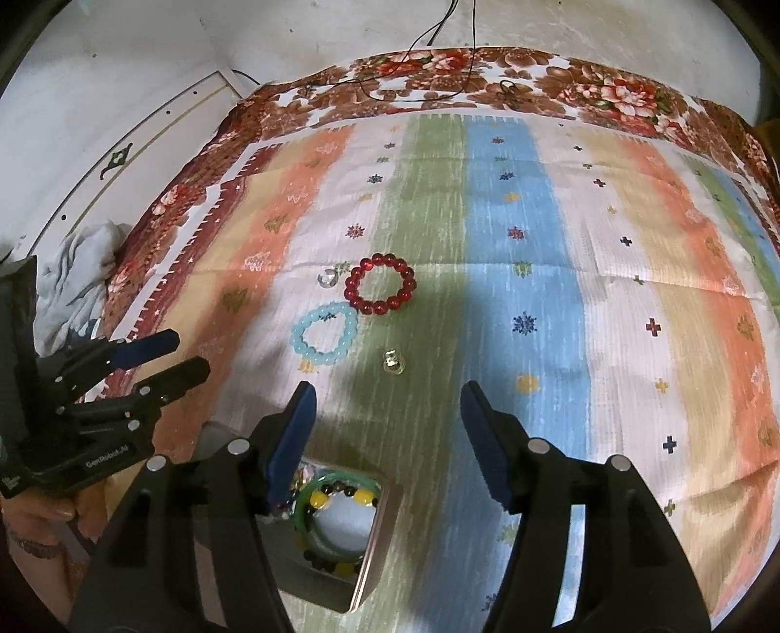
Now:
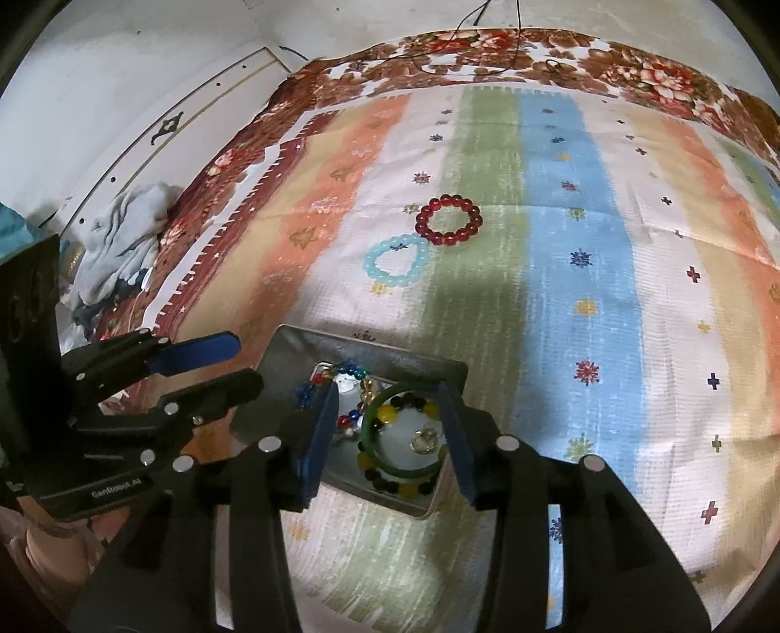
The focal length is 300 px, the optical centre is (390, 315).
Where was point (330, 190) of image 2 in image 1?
[263, 244]
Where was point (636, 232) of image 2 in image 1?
[590, 285]
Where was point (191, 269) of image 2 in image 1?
[135, 326]
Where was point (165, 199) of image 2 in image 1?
[112, 242]
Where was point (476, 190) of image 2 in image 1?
[412, 244]
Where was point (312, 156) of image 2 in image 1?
[250, 200]
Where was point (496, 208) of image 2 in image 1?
[432, 267]
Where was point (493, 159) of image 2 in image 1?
[433, 205]
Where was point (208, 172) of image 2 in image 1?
[154, 210]
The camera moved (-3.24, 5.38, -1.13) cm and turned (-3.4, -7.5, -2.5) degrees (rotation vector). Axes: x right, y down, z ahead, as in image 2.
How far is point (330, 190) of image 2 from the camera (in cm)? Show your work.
In image 1: (263, 244)
Lens distortion: too large to triangulate
Estimated depth: about 40.7 cm
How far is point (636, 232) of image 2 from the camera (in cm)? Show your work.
In image 1: (590, 285)
Lens distortion: too large to triangulate
Estimated depth: about 23.1 cm
